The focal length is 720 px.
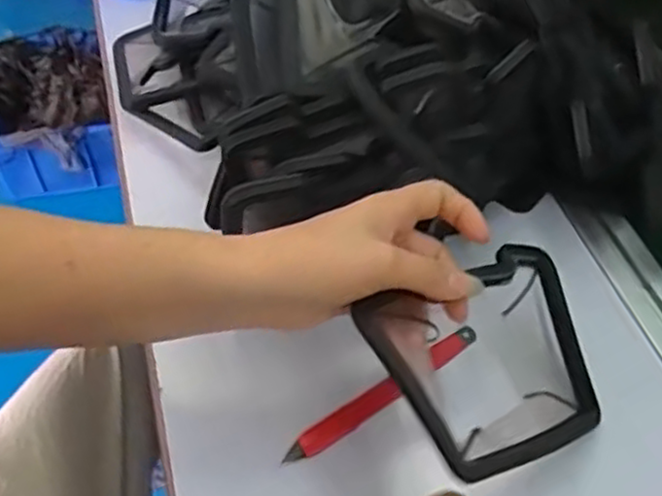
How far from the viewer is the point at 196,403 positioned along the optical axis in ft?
1.454

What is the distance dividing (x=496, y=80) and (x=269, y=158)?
0.465 feet

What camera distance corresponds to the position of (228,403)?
1.477 ft

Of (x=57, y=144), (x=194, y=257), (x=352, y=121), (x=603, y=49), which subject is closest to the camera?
(x=194, y=257)

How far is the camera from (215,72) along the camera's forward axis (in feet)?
1.782

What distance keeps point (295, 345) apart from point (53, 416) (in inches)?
13.63

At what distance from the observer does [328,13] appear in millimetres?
432

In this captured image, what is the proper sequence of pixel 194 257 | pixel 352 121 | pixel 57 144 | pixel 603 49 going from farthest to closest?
1. pixel 57 144
2. pixel 603 49
3. pixel 352 121
4. pixel 194 257

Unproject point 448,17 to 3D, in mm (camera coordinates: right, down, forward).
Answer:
(74, -144, 447)

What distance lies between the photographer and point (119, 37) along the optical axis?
2.013 feet

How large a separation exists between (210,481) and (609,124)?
337 millimetres

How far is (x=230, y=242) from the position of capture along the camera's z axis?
344mm

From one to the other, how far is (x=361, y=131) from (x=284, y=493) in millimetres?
232

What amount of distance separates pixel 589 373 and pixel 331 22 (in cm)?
25.9

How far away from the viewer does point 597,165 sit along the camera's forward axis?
464mm

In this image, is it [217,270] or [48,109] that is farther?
[48,109]

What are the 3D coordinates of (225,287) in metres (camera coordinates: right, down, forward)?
(-0.049, 0.018, 0.338)

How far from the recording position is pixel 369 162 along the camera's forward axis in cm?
41.1

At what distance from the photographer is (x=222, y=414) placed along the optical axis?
0.450 meters

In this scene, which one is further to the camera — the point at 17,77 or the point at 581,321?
the point at 17,77

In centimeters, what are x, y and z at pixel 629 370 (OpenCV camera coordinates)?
(18.0, 7.4, 43.5)

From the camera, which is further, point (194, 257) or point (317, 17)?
point (317, 17)

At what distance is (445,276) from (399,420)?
15.9 cm
